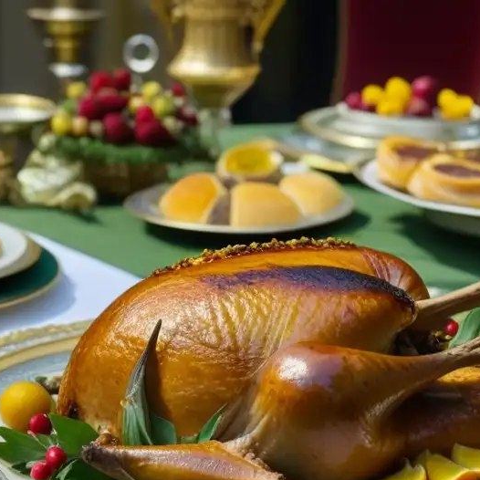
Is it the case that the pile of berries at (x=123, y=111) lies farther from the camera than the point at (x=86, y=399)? yep
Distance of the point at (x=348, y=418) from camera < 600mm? nope
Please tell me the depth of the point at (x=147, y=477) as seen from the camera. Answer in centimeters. 119.2
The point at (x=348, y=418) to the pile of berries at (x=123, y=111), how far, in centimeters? 91.7
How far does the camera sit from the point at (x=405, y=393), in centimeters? 121.9
